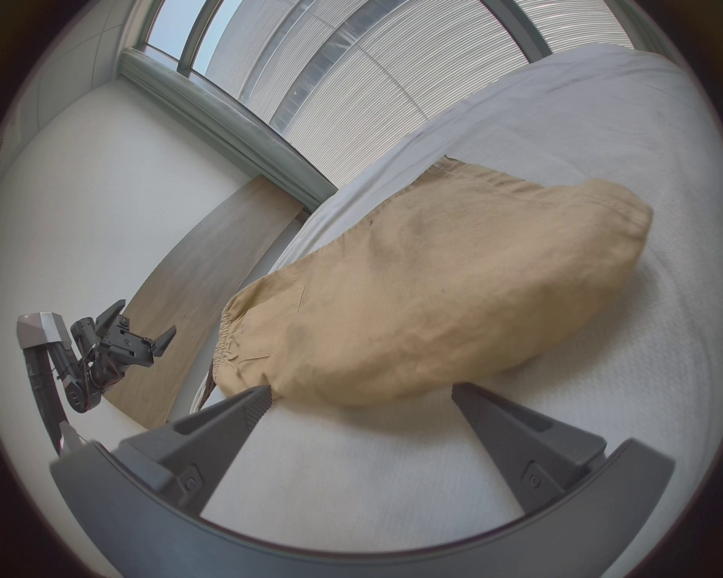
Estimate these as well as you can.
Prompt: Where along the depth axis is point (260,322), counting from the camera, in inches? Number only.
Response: 10.5

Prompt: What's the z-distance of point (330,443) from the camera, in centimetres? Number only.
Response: 10.6

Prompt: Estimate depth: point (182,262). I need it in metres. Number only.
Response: 0.718

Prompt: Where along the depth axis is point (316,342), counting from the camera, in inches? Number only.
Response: 4.6

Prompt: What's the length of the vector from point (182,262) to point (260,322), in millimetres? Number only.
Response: 851

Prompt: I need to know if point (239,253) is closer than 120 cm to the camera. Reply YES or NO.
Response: YES

